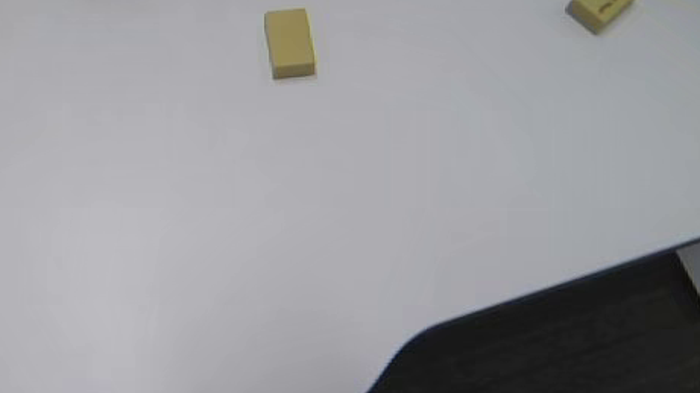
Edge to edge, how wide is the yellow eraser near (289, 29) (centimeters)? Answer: About 2.0 cm.
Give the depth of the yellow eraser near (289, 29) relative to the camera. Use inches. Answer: Looks like 14.7 in.
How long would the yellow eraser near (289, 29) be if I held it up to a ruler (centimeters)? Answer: That's around 3.4 cm.
